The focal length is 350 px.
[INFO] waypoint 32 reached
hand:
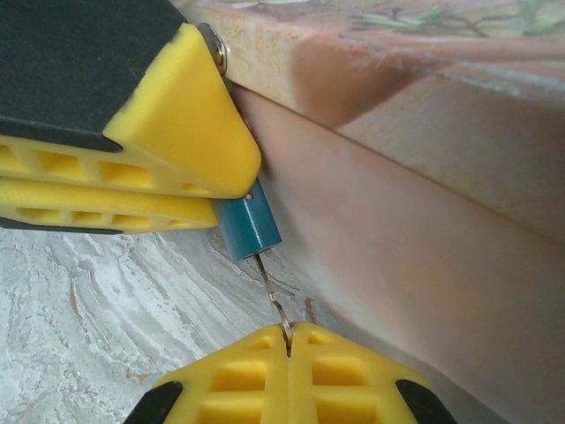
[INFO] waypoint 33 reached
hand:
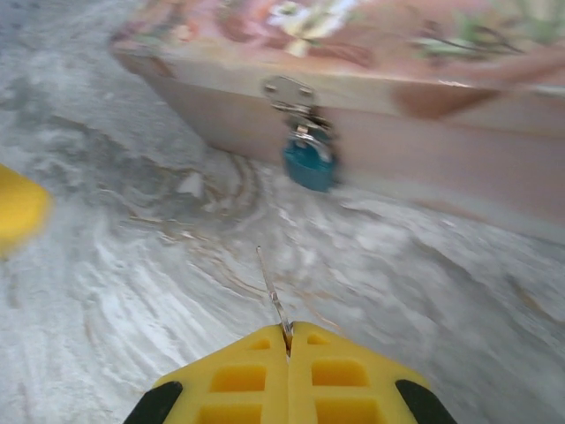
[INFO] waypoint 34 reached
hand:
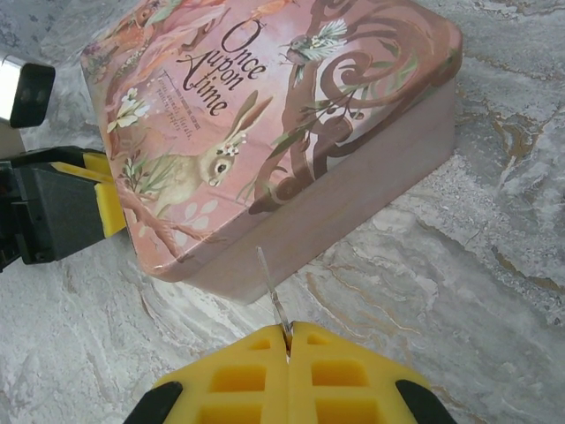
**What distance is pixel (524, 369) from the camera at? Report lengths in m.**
roughly 0.155m

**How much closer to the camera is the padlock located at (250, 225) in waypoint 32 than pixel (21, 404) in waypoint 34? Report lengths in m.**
0.172m

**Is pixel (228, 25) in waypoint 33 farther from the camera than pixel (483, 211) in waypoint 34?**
no

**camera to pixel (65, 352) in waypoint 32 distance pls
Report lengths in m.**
roughly 0.173m

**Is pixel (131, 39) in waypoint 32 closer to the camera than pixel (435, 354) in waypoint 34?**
yes

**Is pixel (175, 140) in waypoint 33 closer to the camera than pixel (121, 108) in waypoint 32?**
no

